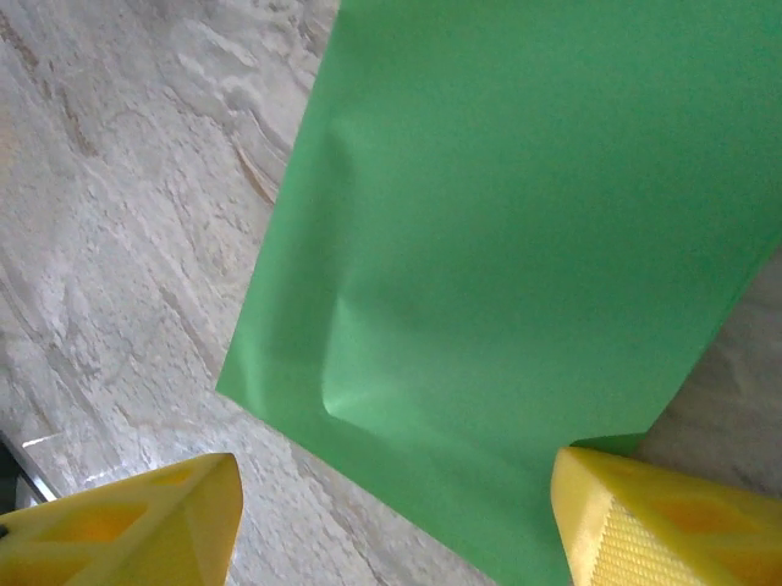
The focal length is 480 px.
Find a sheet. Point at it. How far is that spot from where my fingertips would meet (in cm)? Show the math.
Where the fingertips would meet: at (398, 474), depth ≈ 9.3 cm
Sheet: at (526, 244), depth ≈ 9.3 cm
Ahead = object depth - fingertip depth = 9.3 - 9.3 = 0.0 cm
Right of the fingertips ≈ 2.5 cm
Down from the fingertips ≈ -4.5 cm
Total distance = sqrt(ahead^2 + right^2 + down^2) = sqrt(0.0^2 + 2.5^2 + (-4.5)^2) = 5.1 cm
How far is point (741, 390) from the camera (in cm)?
7.7
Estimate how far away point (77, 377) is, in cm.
20.4
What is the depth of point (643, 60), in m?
0.078
